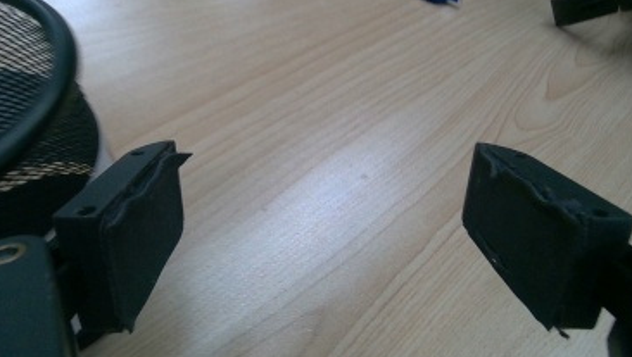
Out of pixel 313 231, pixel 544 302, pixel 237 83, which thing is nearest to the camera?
pixel 544 302

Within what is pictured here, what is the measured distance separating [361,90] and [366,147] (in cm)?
4.6

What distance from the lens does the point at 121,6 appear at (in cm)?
26.0

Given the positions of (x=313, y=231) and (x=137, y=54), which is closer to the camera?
(x=313, y=231)

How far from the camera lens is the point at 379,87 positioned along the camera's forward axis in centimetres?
24.2

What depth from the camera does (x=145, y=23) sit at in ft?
0.824

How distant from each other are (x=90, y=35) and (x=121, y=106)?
7.3 centimetres

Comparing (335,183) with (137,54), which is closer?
(335,183)

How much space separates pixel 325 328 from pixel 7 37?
152 millimetres

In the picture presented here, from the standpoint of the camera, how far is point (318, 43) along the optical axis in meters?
0.260

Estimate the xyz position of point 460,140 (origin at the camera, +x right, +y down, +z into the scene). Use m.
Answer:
(0.085, -0.023, 0.224)

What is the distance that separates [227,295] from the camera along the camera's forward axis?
0.513 feet

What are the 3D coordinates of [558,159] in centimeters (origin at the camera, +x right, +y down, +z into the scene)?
(14.2, -1.1, 22.5)

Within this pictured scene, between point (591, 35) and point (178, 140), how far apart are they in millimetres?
333

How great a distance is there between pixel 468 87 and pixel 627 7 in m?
0.137

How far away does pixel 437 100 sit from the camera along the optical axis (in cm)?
24.1

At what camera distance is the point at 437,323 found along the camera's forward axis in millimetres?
161

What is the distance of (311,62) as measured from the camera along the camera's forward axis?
24.7 cm

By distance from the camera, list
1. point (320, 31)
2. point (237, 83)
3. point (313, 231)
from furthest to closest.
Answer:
point (320, 31) > point (237, 83) > point (313, 231)

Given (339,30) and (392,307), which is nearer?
(392,307)

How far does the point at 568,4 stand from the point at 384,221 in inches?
9.84

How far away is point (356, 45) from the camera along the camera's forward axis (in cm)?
26.4

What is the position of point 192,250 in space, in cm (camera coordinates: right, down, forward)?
(-5.5, 3.2, 16.5)
